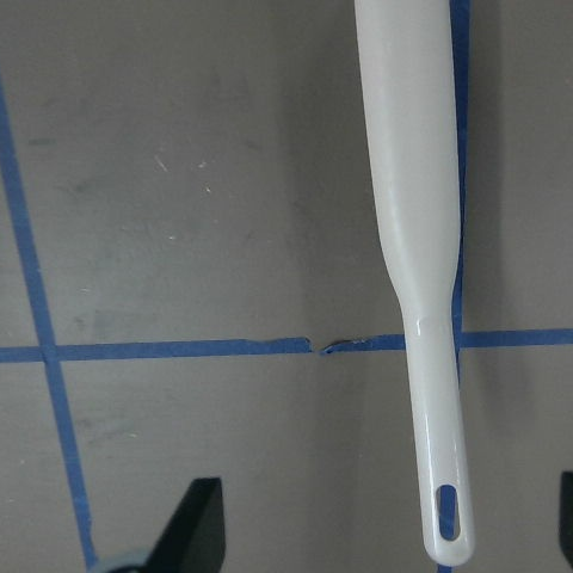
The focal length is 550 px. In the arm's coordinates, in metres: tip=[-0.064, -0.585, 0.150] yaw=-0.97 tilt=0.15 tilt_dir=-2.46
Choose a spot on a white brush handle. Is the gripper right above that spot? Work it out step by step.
White brush handle: pixel (404, 35)
Going straight down, the gripper lands at: (364, 315)
Gap right in the image ≈ 0.016 m
Gap up in the image ≈ 0.139 m
Image right, in the arm's axes = (cos(yaw), sin(yaw)) = (cos(-0.97), sin(-0.97)) = (0.565, -0.825)
Image up, in the arm's axes = (-sin(yaw), cos(yaw)) = (0.825, 0.565)
Move = gap right * image right + gap up * image up = 0.016 * (0.565, -0.825) + 0.139 * (0.825, 0.565) = (0.124, 0.065) m
Target = tip + move = (-0.064, -0.585) + (0.124, 0.065) = (0.060, -0.520) m
Length of the move = sqrt(0.124^2 + 0.065^2) = 0.140 m
Lined up (within 0.02 m)? 0.140 >= 0.02, so no
